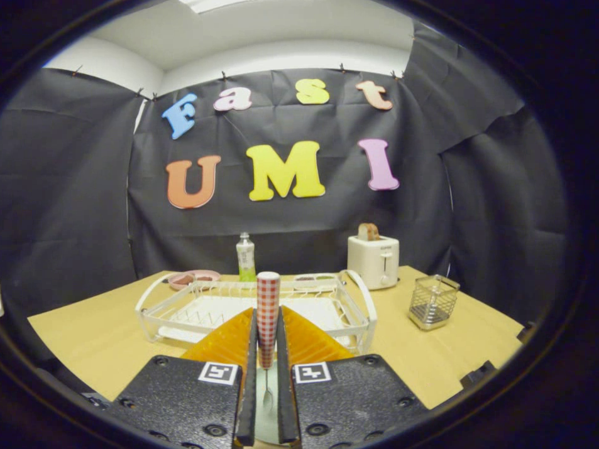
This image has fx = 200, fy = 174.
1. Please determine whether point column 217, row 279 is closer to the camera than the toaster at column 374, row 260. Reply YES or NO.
NO.
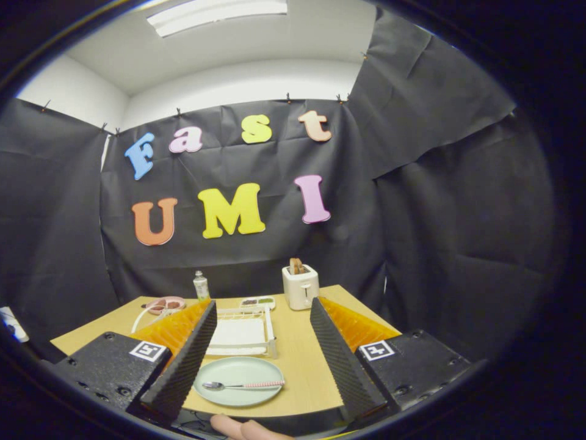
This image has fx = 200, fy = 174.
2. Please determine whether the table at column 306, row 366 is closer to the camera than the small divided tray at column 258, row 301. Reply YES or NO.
YES.
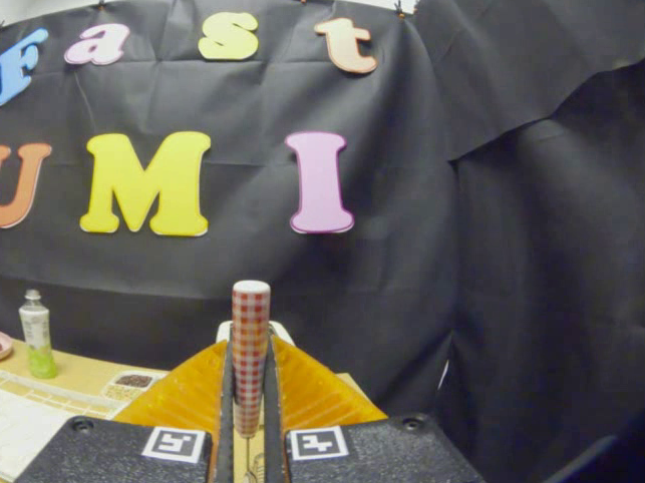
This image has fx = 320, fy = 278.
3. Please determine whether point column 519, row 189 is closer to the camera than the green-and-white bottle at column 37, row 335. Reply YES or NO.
NO.
